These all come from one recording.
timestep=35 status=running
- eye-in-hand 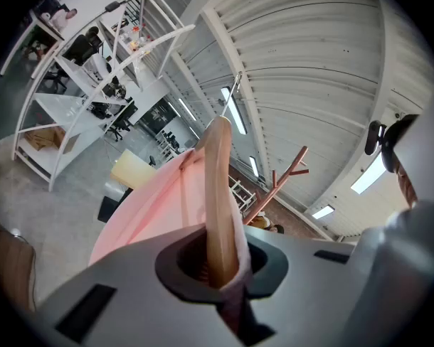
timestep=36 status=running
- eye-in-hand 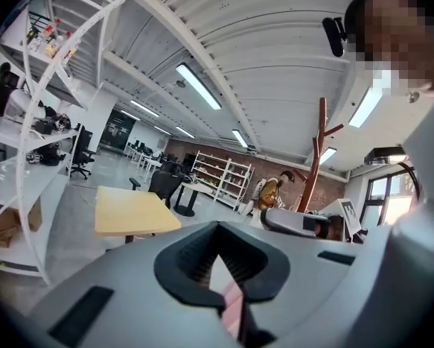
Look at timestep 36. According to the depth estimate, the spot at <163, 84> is 235 cm from the camera.
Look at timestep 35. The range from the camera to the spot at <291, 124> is 166 cm.
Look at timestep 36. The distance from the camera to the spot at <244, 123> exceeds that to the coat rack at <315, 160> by 260 cm.
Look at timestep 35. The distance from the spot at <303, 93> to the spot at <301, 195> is 342 cm.
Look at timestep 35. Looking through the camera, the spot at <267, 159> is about 342 cm away.
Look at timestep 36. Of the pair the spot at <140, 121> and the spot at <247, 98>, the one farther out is the spot at <140, 121>.
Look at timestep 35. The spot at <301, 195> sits 323 cm from the camera.
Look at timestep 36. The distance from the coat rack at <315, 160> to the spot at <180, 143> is 653 cm.
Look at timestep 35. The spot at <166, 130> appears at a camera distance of 540 cm.
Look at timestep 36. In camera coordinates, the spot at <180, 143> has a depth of 615 cm.
